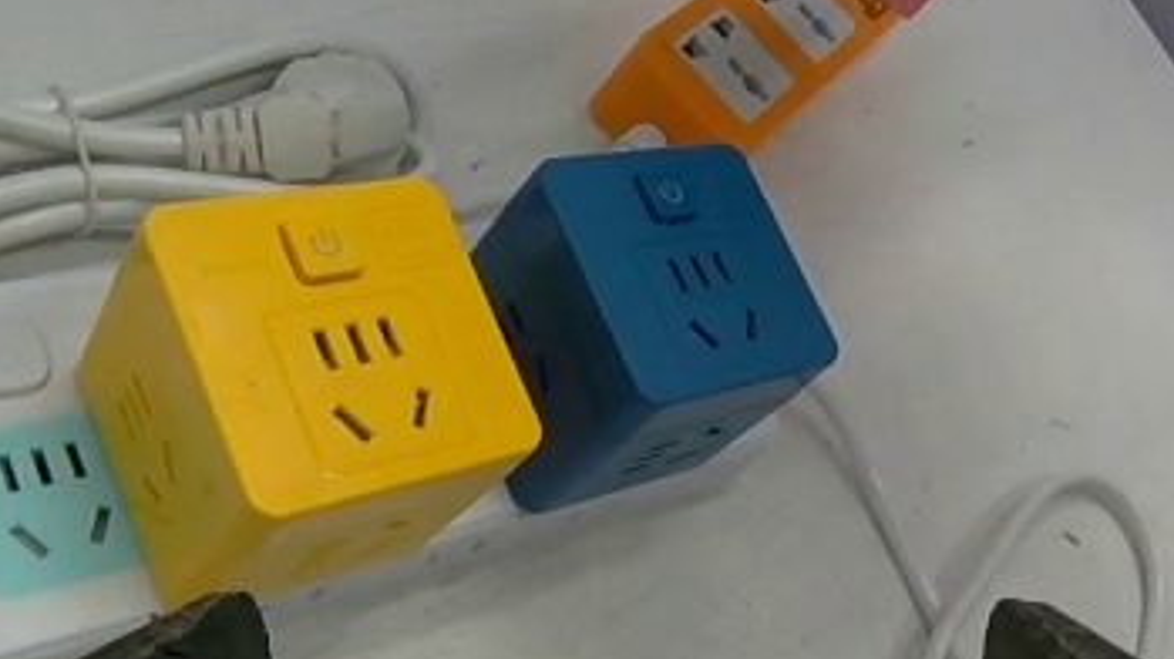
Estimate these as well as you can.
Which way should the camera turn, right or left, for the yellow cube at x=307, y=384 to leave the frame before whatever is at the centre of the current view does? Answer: right
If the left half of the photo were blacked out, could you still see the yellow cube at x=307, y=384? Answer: no
